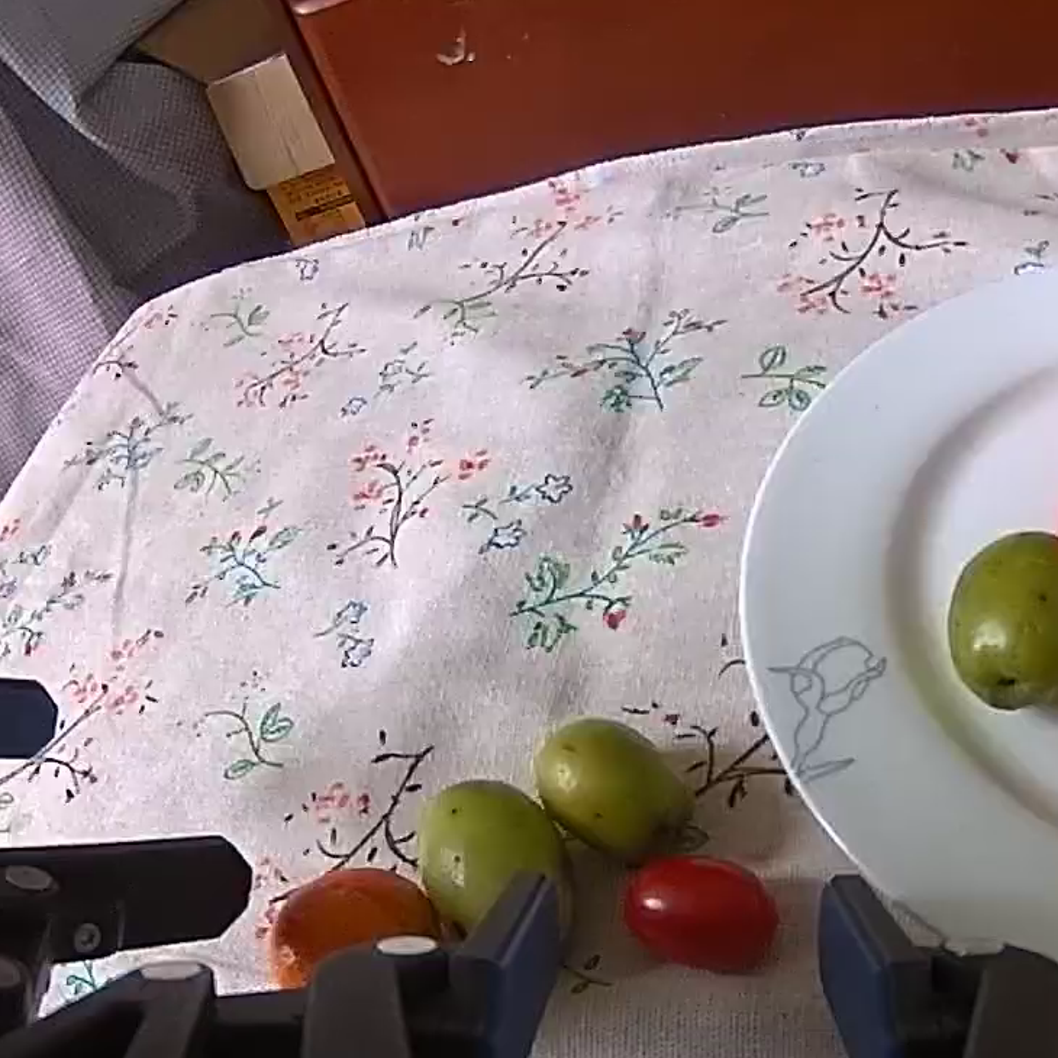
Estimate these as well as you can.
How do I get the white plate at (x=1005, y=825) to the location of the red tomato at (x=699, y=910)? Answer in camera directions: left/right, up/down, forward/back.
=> left 2.1 in, then down 0.5 in, then forward 0.0 in
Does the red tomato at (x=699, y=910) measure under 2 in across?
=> yep
